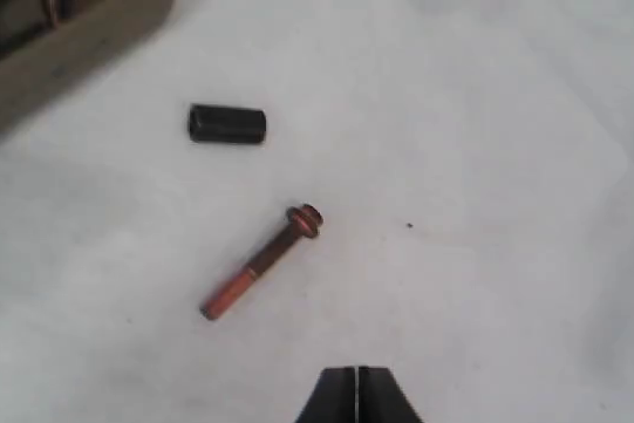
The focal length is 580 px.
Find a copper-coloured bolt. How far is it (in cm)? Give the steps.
Location: (261, 263)
Edges: (207, 318), (315, 209)
Size in the image = √((315 − 207)² + (318 − 209)²) = 153 px
Physical size ≈ 7.8 cm
Depth = focal length × physical size / size in the image = 580 × 7.8 / 153 = 29.6 cm
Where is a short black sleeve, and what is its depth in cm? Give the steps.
Location: (227, 122)
Edges: (187, 122), (266, 127)
Size in the image = √((266 − 187)² + (127 − 122)²) = 79 px
Physical size ≈ 3.9 cm
Depth = focal length × physical size / size in the image = 580 × 3.9 / 79 = 28.6 cm
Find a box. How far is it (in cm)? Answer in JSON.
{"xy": [58, 47], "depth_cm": 21.8}
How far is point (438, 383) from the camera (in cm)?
33.9
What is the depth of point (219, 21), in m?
0.311
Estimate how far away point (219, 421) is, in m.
0.279
